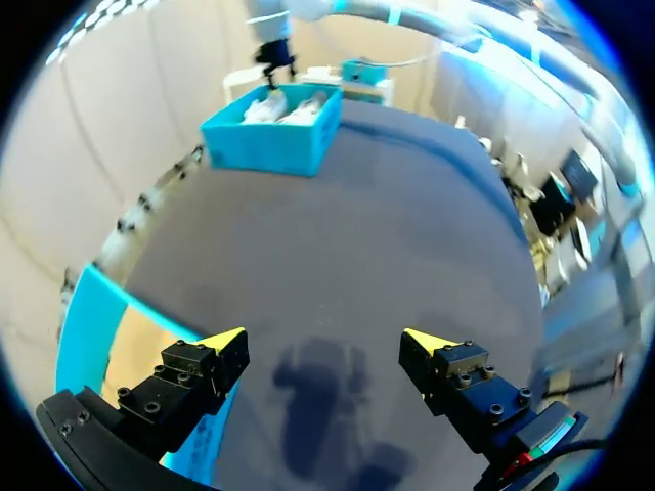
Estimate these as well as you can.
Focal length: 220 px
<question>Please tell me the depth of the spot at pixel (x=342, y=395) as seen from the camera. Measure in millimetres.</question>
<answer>260 mm</answer>
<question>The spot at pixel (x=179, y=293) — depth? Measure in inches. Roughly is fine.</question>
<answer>13 in</answer>
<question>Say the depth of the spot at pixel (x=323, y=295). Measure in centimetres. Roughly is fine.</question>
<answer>34 cm</answer>
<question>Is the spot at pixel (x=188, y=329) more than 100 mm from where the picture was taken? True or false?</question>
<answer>True</answer>
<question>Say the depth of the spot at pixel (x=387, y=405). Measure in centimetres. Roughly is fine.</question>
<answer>25 cm</answer>
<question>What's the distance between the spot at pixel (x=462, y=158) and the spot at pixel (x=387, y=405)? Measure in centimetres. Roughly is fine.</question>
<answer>79 cm</answer>
